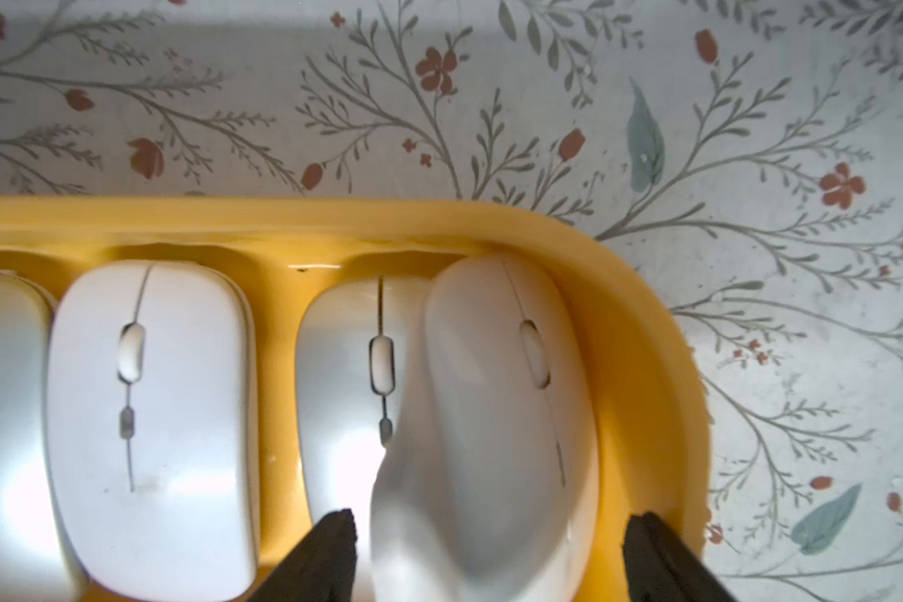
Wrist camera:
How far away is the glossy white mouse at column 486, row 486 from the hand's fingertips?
1.0 centimetres
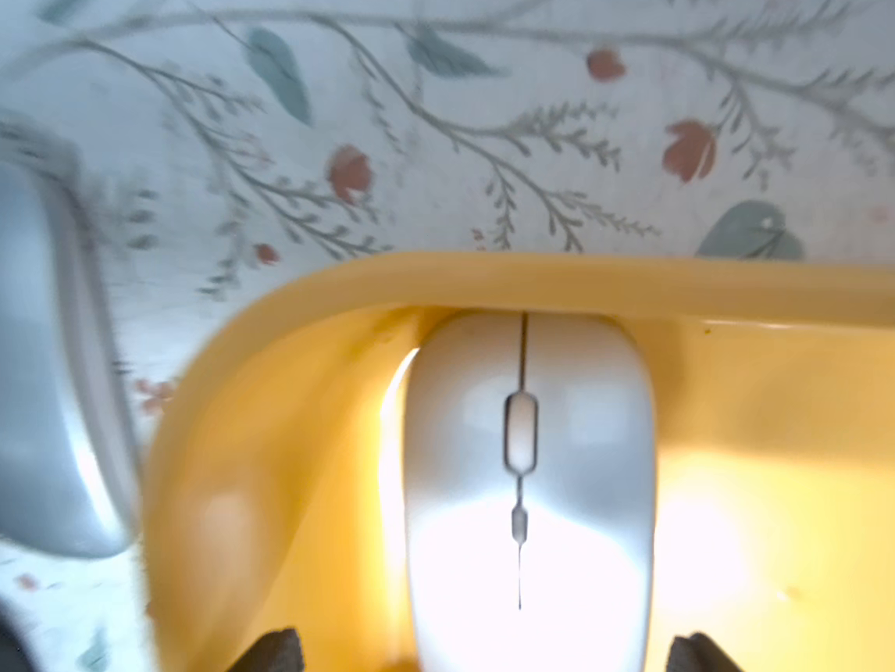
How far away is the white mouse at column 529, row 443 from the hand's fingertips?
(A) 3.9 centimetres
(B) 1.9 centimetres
A
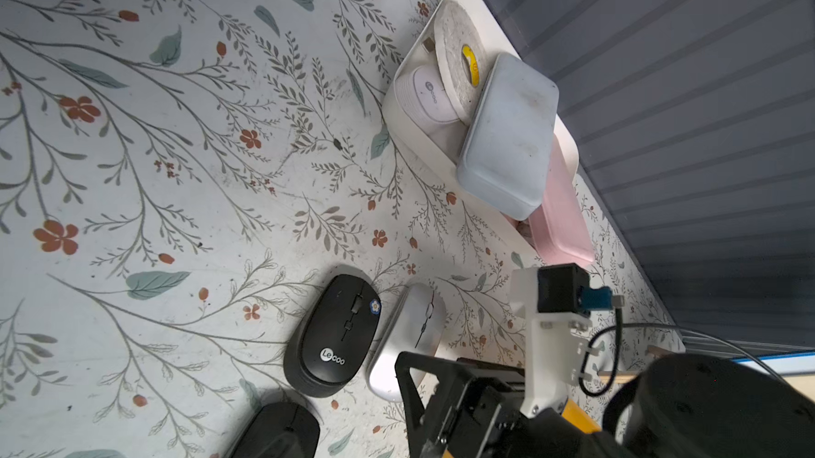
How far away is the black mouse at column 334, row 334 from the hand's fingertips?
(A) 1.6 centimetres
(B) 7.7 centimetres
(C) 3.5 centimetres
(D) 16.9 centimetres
D
